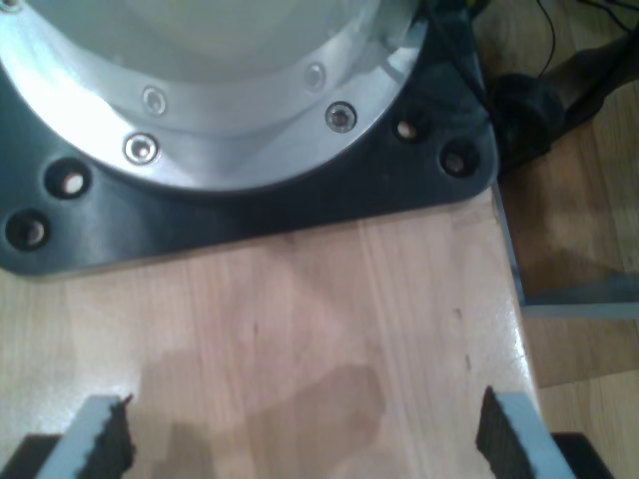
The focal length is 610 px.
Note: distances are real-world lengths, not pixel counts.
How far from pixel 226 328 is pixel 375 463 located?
5.7 centimetres

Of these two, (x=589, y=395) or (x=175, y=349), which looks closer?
(x=175, y=349)

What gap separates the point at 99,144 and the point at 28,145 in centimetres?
2.4

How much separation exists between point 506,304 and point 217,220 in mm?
89

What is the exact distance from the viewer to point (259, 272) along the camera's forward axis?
17.8 cm

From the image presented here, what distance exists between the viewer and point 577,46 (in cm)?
104.3

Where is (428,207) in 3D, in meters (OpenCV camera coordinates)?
(0.032, -0.011, 0.181)

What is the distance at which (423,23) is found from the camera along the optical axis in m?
0.17

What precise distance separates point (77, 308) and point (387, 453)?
3.82 inches

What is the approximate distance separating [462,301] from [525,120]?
5.7 cm

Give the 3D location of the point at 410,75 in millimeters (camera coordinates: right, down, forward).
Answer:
(27, -51, 183)

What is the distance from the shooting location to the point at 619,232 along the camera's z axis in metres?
1.00

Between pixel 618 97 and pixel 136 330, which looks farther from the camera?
pixel 618 97

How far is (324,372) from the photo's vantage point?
0.18 meters

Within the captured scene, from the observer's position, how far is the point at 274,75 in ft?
0.50

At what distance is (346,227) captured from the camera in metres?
0.18

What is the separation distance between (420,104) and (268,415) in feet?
0.33

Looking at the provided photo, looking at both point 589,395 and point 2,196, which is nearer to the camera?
point 2,196

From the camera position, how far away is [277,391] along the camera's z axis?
6.87 inches

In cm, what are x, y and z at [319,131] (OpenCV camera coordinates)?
(0.0, -3.1, 16.7)

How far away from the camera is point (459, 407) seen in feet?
0.58
